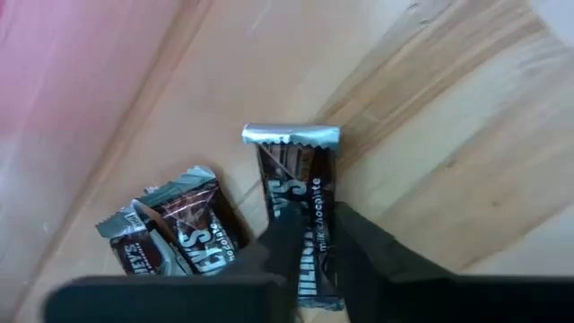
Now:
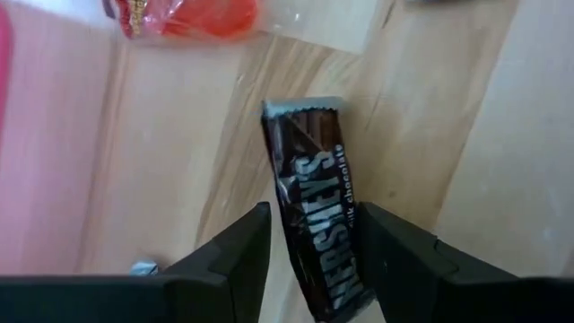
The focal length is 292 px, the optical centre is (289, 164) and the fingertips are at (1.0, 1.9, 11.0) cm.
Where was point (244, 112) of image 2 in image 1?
[394, 57]
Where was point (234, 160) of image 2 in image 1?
[355, 104]
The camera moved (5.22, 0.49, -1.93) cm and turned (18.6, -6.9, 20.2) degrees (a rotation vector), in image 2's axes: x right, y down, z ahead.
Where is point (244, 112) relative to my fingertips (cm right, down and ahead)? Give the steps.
In image 1: (394, 57)
Lens distortion: small
Without the rotation = (394, 57) rotated by (-18.6, 6.9, -20.2) degrees = (398, 118)
Shift in x = 398 - 244 = 154 px
Pixels from centre = 398 - 289 = 109 px
Depth = (focal length * move right - pixels from centre * move ahead) / shift = (292 * 5.22 - 109 * (-1.93)) / 154 = (1524.24 - (-210.37)) / 154 = 1734.61 / 154 = 11.3 cm
Right of the camera = (x - centre x) * depth / focal length = (244 - 289) * 11.3 / 292 = -1.7 cm
Down from the camera = (y - centre y) * depth / focal length = (112 - 164) * 11.3 / 292 = -2.0 cm
From the fingertips = (right, down, depth) - fingertips = (-1.7, -2.0, 11.3) - (1.0, 1.9, 11.0) = (-2.7, -3.9, 0.3) cm
Between the fingers? no
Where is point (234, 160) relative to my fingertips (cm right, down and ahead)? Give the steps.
In image 1: (355, 104)
Lens distortion: small
Without the rotation = (355, 104) rotated by (-18.6, 6.9, -20.2) degrees = (382, 172)
Shift in x = 382 - 234 = 148 px
Pixels from centre = 382 - 289 = 93 px
Depth = (focal length * move right - pixels from centre * move ahead) / shift = (292 * 5.22 - 93 * (-1.93)) / 148 = (1524.24 - (-179.49)) / 148 = 1703.73 / 148 = 11.5 cm
Right of the camera = (x - centre x) * depth / focal length = (234 - 289) * 11.5 / 292 = -2.2 cm
Down from the camera = (y - centre y) * depth / focal length = (160 - 164) * 11.5 / 292 = -0.2 cm
From the fingertips = (right, down, depth) - fingertips = (-2.2, -0.2, 11.5) - (1.0, 1.9, 11.0) = (-3.2, -2.1, 0.5) cm
Between the fingers? maybe
